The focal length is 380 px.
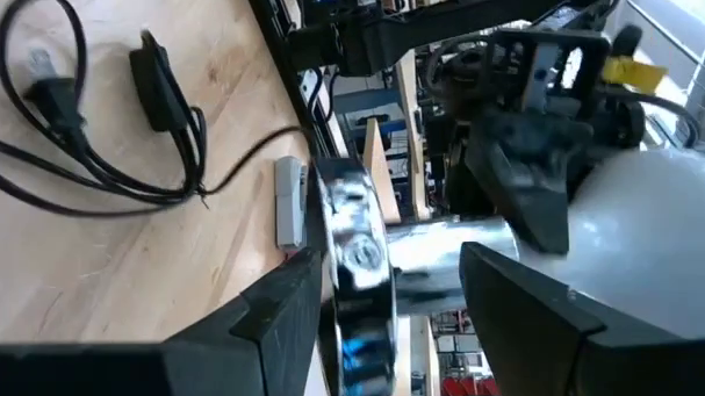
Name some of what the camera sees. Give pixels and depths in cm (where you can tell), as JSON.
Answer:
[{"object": "white globe", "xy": [654, 242]}, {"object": "socket", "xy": [359, 264], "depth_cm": 12.5}]

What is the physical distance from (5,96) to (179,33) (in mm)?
167

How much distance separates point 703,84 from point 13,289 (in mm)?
3156

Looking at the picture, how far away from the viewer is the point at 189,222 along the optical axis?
1.016 ft

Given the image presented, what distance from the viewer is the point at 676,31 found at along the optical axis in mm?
2751

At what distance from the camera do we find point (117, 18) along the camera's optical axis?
0.850 feet

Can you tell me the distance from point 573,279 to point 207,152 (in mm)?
304

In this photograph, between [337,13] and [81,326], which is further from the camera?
[337,13]

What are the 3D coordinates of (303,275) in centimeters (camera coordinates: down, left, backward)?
(1.8, 1.1, -8.6)

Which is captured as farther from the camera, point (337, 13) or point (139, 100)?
point (337, 13)

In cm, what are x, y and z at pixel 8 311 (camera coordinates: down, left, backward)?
(5.4, 16.4, -17.7)

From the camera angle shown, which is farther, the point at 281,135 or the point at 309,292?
the point at 281,135

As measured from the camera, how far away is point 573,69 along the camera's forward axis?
0.635ft

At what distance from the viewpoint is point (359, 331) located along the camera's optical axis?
0.400 ft

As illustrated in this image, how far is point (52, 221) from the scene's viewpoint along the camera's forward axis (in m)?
0.201

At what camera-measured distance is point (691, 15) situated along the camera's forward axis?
264.1 cm

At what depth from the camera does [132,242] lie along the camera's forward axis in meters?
0.252

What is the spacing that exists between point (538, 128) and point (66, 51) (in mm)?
269
